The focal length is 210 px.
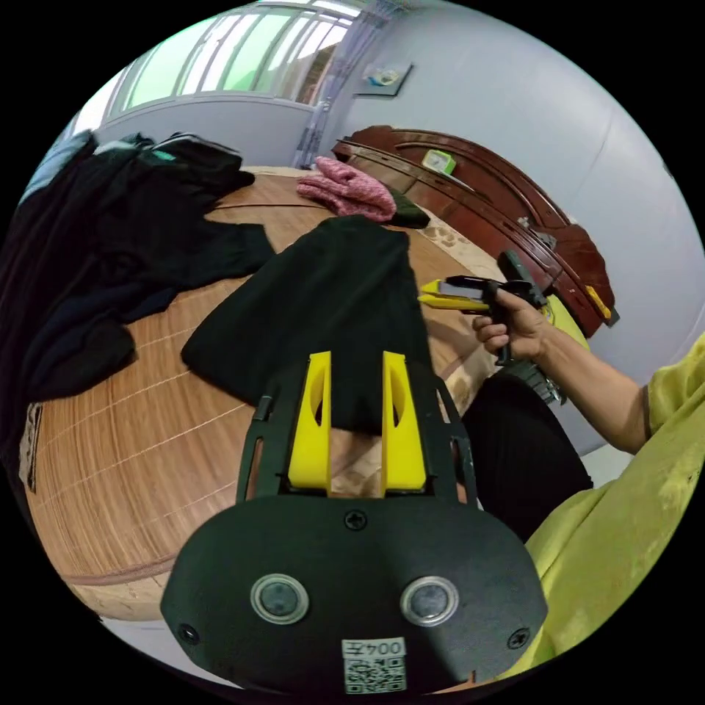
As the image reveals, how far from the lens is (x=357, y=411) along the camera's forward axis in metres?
0.289

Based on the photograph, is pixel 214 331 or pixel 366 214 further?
pixel 366 214

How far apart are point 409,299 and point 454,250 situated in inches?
34.33

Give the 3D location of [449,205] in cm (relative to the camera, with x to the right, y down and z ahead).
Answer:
(64.5, -104.8, 109.6)

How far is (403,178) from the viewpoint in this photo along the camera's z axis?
1208 mm

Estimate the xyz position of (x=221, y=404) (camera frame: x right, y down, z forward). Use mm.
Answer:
(-179, 61, 237)

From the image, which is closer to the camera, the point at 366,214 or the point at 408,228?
the point at 366,214

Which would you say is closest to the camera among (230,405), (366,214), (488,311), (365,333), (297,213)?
(230,405)

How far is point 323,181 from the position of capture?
718mm

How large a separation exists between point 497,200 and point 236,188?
1546mm

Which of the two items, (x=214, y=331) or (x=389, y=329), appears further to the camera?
(x=389, y=329)

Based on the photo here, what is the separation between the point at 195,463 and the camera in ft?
0.598

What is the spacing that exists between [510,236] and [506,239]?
0.033 metres

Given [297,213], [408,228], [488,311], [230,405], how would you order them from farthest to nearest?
[408,228] → [297,213] → [488,311] → [230,405]

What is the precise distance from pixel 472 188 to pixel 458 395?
4.945 feet

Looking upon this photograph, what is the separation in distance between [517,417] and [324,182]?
110.8 cm

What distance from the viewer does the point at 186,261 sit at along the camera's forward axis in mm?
327

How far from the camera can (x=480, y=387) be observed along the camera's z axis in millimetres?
486

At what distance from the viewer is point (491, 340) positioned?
29.6 centimetres

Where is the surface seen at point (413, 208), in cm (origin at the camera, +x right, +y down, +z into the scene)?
(35.6, -91.6, 104.2)

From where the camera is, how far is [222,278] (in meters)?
0.362

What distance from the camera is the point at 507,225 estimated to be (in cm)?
91.3

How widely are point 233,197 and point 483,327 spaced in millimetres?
1021
